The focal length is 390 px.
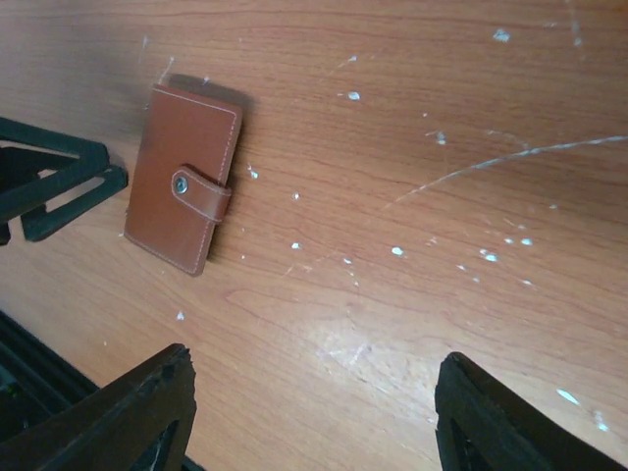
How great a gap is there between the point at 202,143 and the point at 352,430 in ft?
0.585

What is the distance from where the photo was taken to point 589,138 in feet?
0.478

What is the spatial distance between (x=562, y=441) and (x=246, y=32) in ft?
0.771

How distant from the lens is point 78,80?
0.308 metres

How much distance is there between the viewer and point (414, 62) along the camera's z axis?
17.6 centimetres

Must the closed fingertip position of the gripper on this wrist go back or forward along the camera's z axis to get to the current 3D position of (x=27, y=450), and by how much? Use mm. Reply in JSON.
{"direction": "back", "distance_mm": 46}

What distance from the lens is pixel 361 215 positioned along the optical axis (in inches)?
7.62

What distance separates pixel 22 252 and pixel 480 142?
1.371 feet

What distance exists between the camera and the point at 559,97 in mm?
149

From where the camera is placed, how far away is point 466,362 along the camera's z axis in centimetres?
8.2

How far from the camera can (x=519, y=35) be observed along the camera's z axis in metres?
0.155

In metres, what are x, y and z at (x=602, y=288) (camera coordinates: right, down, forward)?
(0.111, 0.021, 0.146)

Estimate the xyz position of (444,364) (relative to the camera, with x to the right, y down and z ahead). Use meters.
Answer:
(0.030, 0.030, 0.088)

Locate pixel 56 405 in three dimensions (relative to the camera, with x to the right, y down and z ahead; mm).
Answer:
(-234, 157, 346)

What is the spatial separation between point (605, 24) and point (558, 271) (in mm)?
94

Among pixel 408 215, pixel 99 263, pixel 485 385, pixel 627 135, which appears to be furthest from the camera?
pixel 99 263

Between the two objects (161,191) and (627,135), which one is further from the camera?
(161,191)

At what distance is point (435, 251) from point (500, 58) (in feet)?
0.283

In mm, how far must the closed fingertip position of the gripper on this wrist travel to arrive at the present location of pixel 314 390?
130

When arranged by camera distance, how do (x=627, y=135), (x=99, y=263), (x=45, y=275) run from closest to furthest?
(x=627, y=135), (x=99, y=263), (x=45, y=275)

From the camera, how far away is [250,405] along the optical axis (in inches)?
9.31

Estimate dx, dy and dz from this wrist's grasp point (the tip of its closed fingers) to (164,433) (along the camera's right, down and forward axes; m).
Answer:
(-0.033, 0.010, -0.015)

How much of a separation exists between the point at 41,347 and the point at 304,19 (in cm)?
37.9

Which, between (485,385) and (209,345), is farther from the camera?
(209,345)

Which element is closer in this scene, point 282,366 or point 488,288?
point 488,288

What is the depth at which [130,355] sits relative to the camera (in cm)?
29.4

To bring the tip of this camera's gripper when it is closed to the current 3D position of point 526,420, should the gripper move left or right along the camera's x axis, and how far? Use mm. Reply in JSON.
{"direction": "right", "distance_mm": 32}
